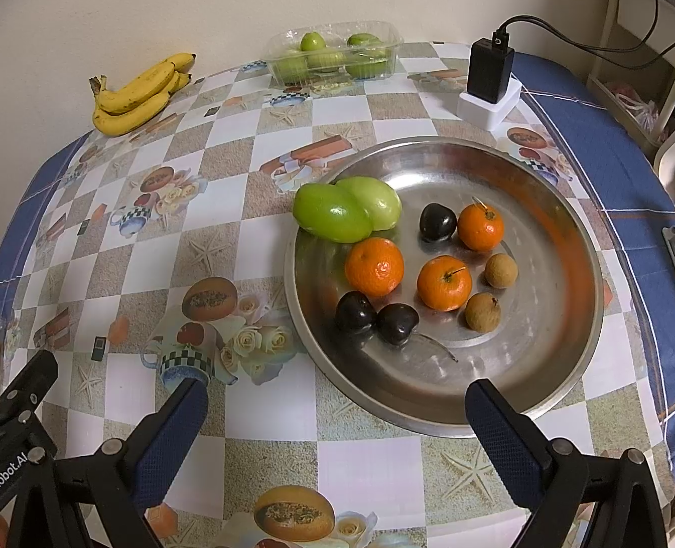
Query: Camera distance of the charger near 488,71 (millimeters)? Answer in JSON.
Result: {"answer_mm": 240}
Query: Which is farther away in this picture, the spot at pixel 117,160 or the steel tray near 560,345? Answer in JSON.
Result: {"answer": "spot at pixel 117,160"}
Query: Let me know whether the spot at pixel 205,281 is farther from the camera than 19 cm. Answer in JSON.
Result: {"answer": true}
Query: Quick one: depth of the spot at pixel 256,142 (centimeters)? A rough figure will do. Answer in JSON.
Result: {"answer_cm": 32}
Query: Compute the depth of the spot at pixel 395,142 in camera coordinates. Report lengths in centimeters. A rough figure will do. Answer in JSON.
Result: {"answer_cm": 25}
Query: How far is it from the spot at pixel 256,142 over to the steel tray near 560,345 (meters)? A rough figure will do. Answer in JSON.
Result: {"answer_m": 0.35}
